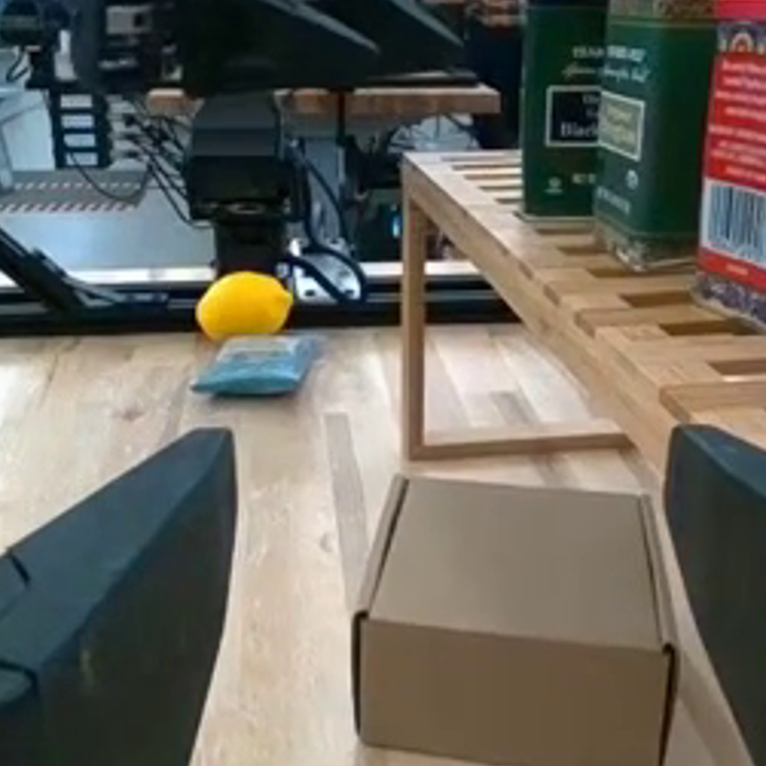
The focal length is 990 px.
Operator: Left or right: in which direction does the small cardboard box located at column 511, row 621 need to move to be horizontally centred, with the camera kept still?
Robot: left
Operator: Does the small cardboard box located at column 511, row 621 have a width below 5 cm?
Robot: no
